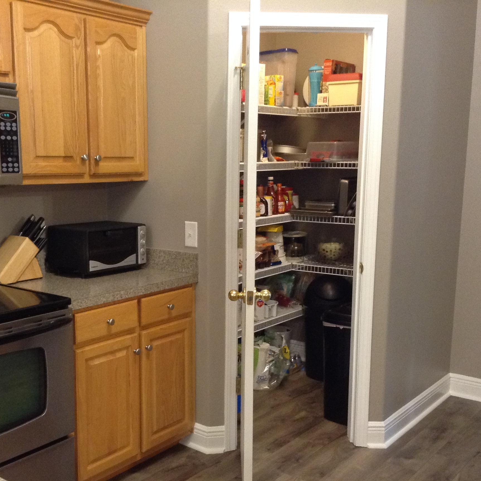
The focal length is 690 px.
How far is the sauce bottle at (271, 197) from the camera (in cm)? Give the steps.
Edge pixels: (268, 177), (272, 214)
True size ≈ 24.1 cm
Size in pixels = sqrt((272 - 268)^2 + (214 - 177)^2) = 37 px
Depth = focal length * true size / size in pixels = 690 * 24.1 / 37 = 449.4 cm
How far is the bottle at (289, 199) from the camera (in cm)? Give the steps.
Edge pixels: (287, 186), (287, 211)
True size ≈ 16.8 cm
Size in pixels = 211 - 186 = 25 px
Depth = focal length * true size / size in pixels = 690 * 16.8 / 25 = 463.7 cm
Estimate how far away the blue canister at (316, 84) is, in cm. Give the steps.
Edge pixels: (315, 63), (315, 105)
True size ≈ 26.2 cm
Size in pixels = 105 - 63 = 42 px
Depth = focal length * true size / size in pixels = 690 * 26.2 / 42 = 430.4 cm
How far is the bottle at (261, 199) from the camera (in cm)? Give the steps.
Edge pixels: (262, 185), (262, 216)
True size ≈ 19.1 cm
Size in pixels = 216 - 185 = 31 px
Depth = focal length * true size / size in pixels = 690 * 19.1 / 31 = 425.1 cm
